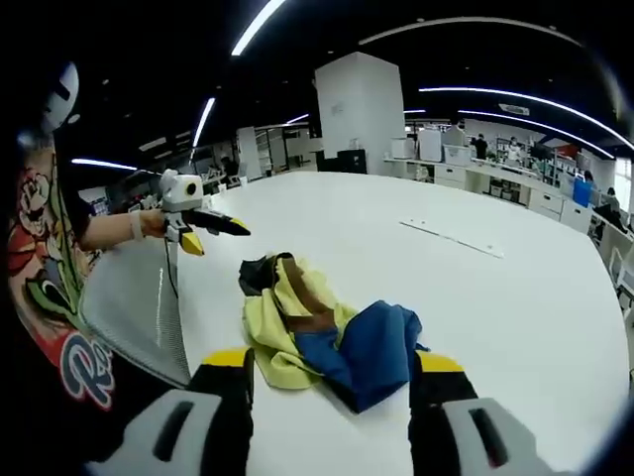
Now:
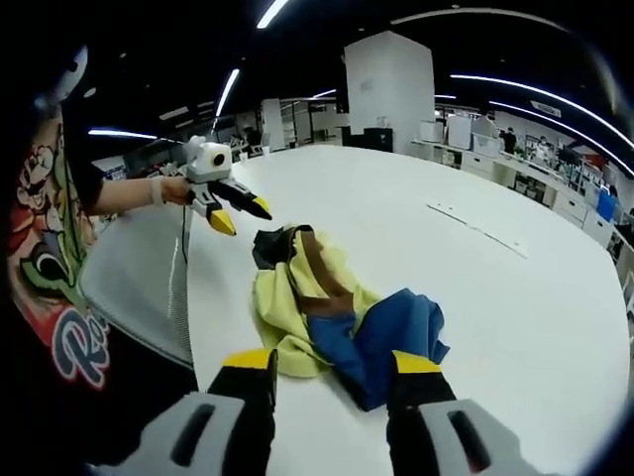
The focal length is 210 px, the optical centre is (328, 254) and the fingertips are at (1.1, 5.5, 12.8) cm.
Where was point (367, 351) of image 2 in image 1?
[352, 359]
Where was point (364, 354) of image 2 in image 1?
[350, 362]
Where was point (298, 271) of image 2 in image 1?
[282, 294]
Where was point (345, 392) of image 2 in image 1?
[338, 399]
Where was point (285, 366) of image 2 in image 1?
[277, 379]
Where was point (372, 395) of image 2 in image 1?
[361, 398]
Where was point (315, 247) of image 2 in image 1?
[296, 272]
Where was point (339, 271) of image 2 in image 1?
[319, 291]
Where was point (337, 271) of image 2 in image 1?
[317, 291]
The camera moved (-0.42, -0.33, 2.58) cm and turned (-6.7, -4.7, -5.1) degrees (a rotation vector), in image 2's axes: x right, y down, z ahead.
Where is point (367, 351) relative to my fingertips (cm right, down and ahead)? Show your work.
In image 1: (352, 359)
Lens distortion: too large to triangulate
Depth by eye: about 16.8 cm
Right of the camera: about 3.4 cm
Down from the camera: about 8.5 cm
Offset = (right, down, depth) - fingertips = (3.4, 8.5, 16.8) - (1.1, 5.5, 12.8) = (2.3, 3.0, 4.0) cm
Would the fingertips close on that exact spot? no
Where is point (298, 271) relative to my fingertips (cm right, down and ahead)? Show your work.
In image 1: (282, 294)
Lens distortion: small
Without the rotation = (282, 294) rotated by (6.7, 4.7, 5.1) degrees = (298, 265)
Parallax in y = 265 - 271 = -6 px, too small to triangulate
Depth by eye: about 24.7 cm
Right of the camera = (x - centre x) * depth / focal length = (298 - 328) * 24.7 / 210 = -3.5 cm
Down from the camera = (y - centre y) * depth / focal length = (271 - 254) * 24.7 / 210 = 2.0 cm
Offset = (right, down, depth) - fingertips = (-3.5, 2.0, 24.7) - (1.1, 5.5, 12.8) = (-4.6, -3.5, 11.9) cm
Would the fingertips close on that exact spot? no
